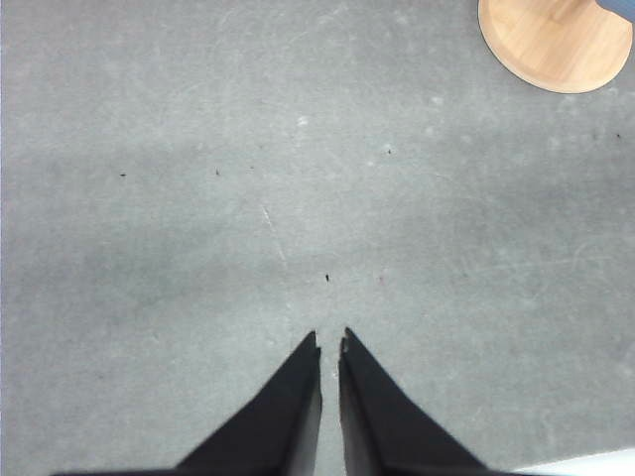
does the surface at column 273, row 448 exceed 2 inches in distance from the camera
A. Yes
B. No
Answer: A
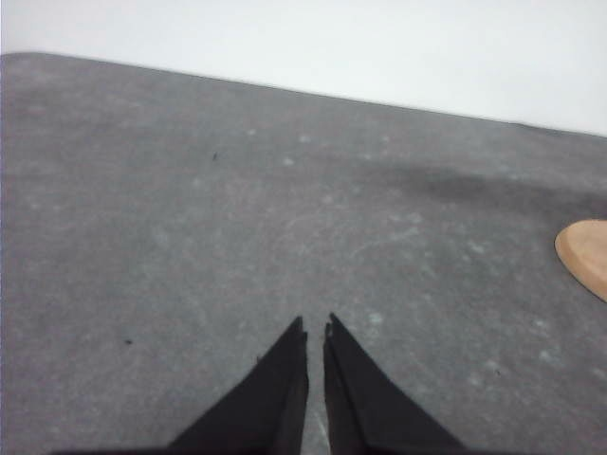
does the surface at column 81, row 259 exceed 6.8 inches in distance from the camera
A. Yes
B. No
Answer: A
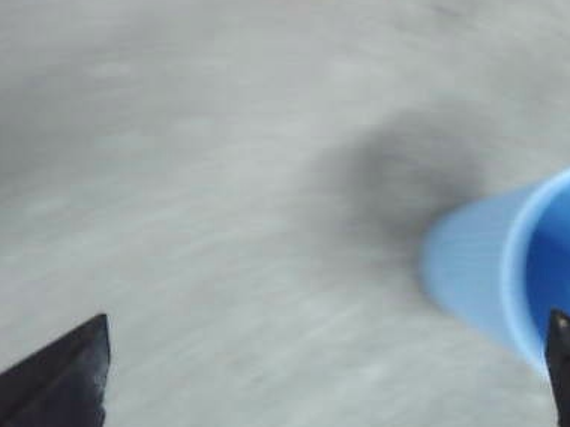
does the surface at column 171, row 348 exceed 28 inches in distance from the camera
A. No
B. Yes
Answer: A
